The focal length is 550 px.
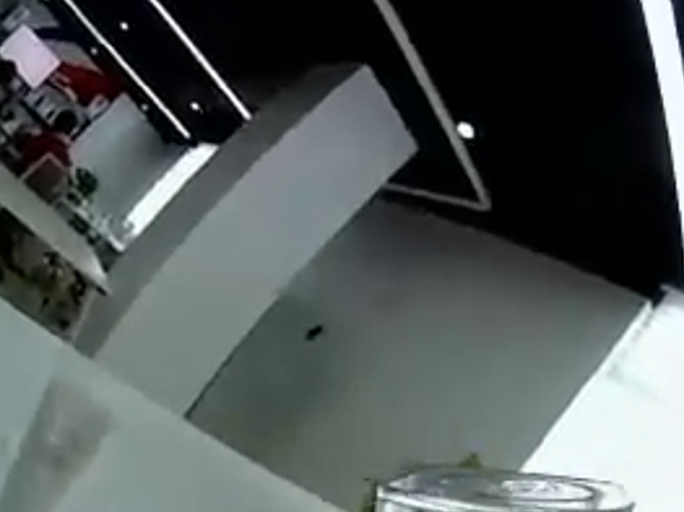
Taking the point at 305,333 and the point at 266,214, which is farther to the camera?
the point at 305,333

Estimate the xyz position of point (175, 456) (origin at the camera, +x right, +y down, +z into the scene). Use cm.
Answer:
(-32.1, 34.4, 93.9)

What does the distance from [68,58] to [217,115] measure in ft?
5.876

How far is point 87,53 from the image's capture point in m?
5.259

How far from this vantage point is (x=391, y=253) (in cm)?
377.3

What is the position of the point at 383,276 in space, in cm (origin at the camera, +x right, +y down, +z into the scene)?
(27.6, 14.0, 366.0)

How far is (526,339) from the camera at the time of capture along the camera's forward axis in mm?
2864

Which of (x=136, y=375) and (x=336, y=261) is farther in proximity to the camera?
(x=336, y=261)

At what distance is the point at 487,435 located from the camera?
2.610m

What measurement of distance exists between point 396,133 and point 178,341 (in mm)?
1676

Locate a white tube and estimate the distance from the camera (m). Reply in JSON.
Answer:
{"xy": [35, 495], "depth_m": 0.316}

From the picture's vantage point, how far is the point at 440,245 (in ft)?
11.866

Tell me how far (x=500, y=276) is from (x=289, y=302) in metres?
1.505

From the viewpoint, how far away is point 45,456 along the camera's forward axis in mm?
321

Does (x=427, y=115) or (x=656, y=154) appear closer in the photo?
(x=656, y=154)

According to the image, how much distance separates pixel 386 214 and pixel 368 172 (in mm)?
941

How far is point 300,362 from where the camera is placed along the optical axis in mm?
3518

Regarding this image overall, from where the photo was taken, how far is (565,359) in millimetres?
2672
